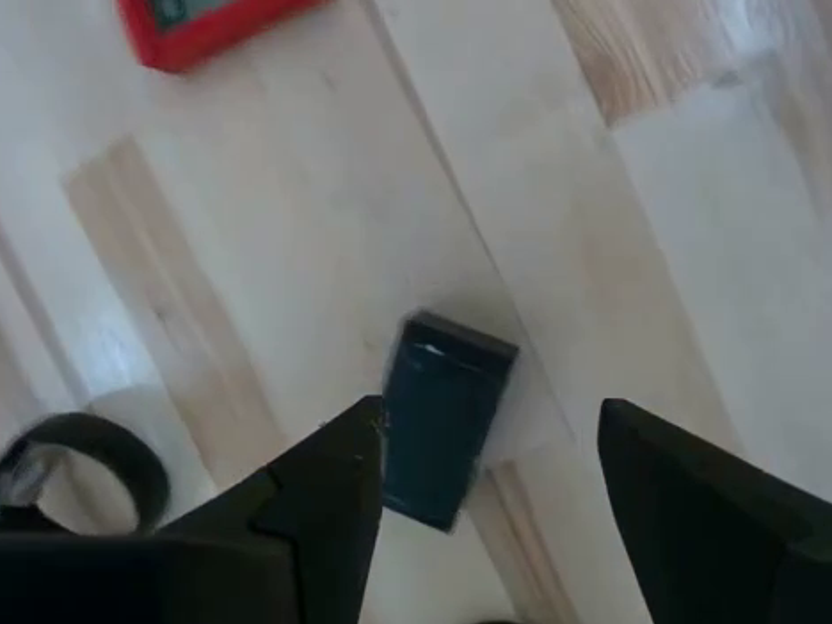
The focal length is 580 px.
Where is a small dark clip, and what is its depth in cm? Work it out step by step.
Location: (443, 422)
Edge pixels: (399, 512), (464, 326)
Size in the image = sqrt((464 - 399)^2 + (512 - 326)^2) = 197 px
Real size: about 6.2 cm
Distance = focal length * real size / size in the image = 580 * 6.2 / 197 = 18.3 cm
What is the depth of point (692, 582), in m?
0.074
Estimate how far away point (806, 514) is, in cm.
6.3
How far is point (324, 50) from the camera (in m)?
0.172
